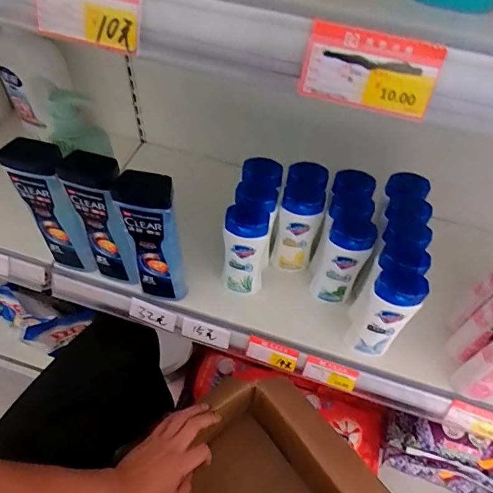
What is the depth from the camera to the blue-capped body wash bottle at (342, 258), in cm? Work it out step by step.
Edge pixels: (359, 216), (326, 302)
Actual span across the view ≈ 12.3 cm
Span in the image = √((359 - 326)² + (302 - 216)²) = 92 px
Focal length ≈ 410 px
Distance = focal length × actual span / span in the image = 410 × 12.3 / 92 = 54.8 cm
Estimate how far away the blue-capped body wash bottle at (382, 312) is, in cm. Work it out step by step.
Edge pixels: (414, 272), (353, 351)
Actual span across the view ≈ 12.3 cm
Span in the image = √((414 - 353)² + (351 - 272)²) = 100 px
Distance = focal length × actual span / span in the image = 410 × 12.3 / 100 = 50.4 cm
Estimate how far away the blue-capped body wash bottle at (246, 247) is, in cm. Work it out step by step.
Edge pixels: (247, 201), (245, 294)
Actual span across the view ≈ 12.6 cm
Span in the image = √((247 - 245)² + (294 - 201)²) = 93 px
Distance = focal length × actual span / span in the image = 410 × 12.6 / 93 = 55.5 cm
